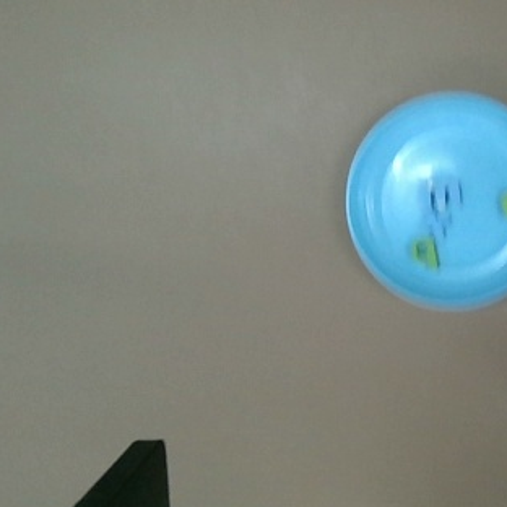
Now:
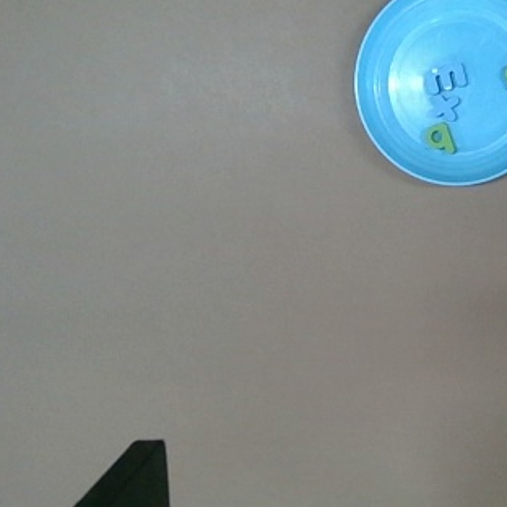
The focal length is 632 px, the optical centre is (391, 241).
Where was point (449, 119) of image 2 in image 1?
[437, 233]
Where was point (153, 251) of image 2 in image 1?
[121, 316]
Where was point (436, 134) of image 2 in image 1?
[421, 246]
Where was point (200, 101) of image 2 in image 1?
[191, 175]
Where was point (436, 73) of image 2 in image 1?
[431, 185]
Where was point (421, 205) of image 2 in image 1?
[397, 314]
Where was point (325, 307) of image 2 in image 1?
[285, 402]
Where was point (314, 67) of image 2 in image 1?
[309, 160]
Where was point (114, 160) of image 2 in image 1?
[97, 219]
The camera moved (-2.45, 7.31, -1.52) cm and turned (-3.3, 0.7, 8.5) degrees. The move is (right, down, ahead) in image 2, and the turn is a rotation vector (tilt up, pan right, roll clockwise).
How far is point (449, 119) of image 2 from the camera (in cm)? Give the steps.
Match in image 1: (437, 233)
Lens distortion: small
Without the rotation = (437, 233) rotated by (3.3, -0.7, -8.5) degrees = (425, 191)
Disparity in y = 191 - 119 = 72 px
Pixels from centre = 191 - 241 = -50 px
Depth = (focal length * move down - pixels from centre * move ahead) / disparity = (632 * 7.31 - (-50) * (-1.52)) / 72 = (4619.92 - 76) / 72 = 4543.92 / 72 = 63.1 cm
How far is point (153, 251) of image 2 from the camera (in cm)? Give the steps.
Match in image 1: (121, 316)
Lens distortion: small
Without the rotation = (121, 316) rotated by (3.3, -0.7, -8.5) degrees = (125, 319)
Disparity in y = 319 - 251 = 68 px
Pixels from centre = 319 - 241 = 78 px
Depth = (focal length * move down - pixels from centre * move ahead) / disparity = (632 * 7.31 - 78 * (-1.52)) / 68 = (4619.92 - (-118.56)) / 68 = 4738.48 / 68 = 69.7 cm
